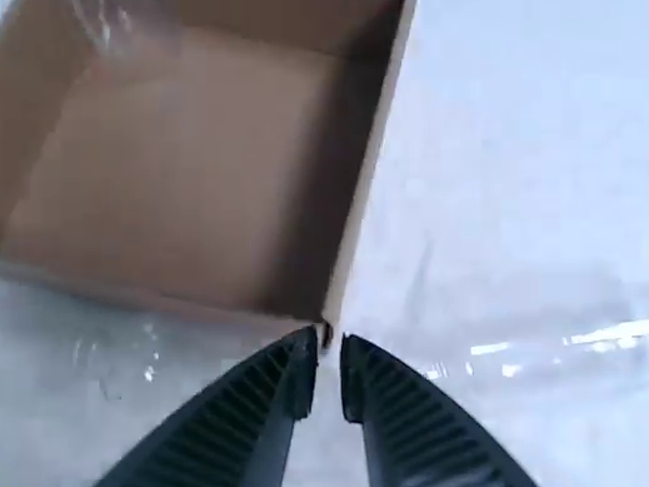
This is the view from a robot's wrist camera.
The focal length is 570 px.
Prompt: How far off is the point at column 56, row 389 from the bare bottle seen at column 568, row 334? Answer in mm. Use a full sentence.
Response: The real-world distance between the bare bottle seen at column 568, row 334 and the point at column 56, row 389 is approximately 214 mm.

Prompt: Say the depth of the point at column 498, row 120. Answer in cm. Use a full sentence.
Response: In camera coordinates, the point at column 498, row 120 has a depth of 28.1 cm.

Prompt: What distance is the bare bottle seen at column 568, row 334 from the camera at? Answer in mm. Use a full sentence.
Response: The camera is separated from the bare bottle seen at column 568, row 334 by 245 mm.

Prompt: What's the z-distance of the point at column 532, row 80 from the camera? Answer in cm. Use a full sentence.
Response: From the lens, the point at column 532, row 80 is about 29.1 cm away.

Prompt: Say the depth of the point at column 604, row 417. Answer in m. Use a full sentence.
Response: The camera sees the point at column 604, row 417 at a depth of 0.234 m.

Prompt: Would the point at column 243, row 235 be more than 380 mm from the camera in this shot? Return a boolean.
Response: False

